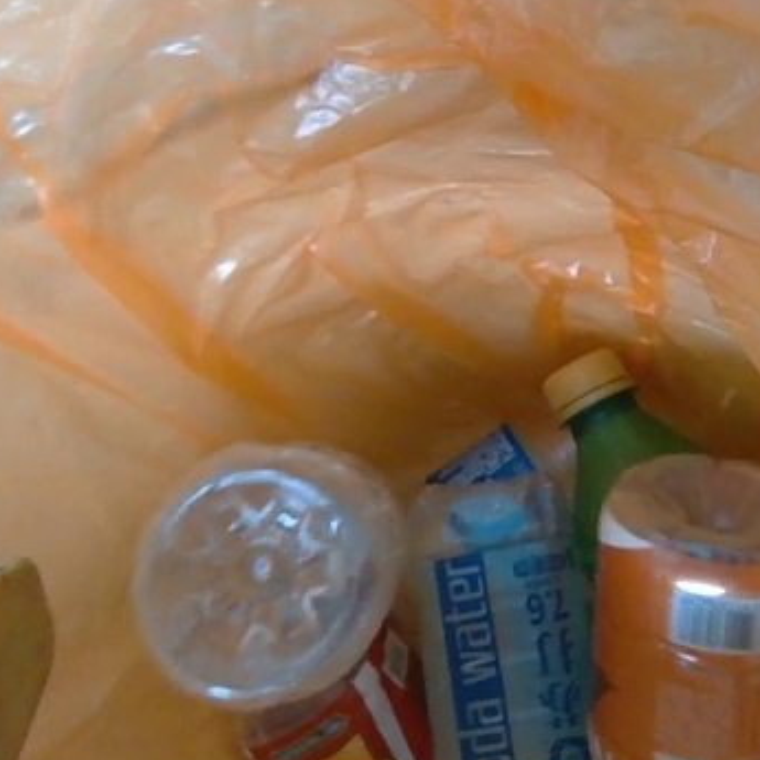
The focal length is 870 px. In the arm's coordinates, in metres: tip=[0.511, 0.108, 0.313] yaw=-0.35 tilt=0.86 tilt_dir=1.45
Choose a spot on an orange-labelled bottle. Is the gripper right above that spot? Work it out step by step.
Orange-labelled bottle: at (710, 646)
Spot straight below the gripper: (619, 608)
Gap right in the picture ≈ 0.021 m
Gap up in the picture ≈ -0.008 m
Picture right, in the arm's axes = (cos(yaw), sin(yaw)) = (cos(-0.35), sin(-0.35)) = (0.939, -0.343)
Picture up, in the arm's axes = (-sin(yaw), cos(yaw)) = (0.343, 0.939)
Move = gap right × picture right + gap up × picture up = 0.021 × (0.939, -0.343) + (-0.008) × (0.343, 0.939) = (0.017, -0.015) m
New position = tip + move = (0.511, 0.108) + (0.017, -0.015) = (0.528, 0.093) m
Length of the move = √(0.017² + (-0.015)²) = 0.023 m
Lined up (within 0.02 m)? 0.023 ≥ 0.02, so no
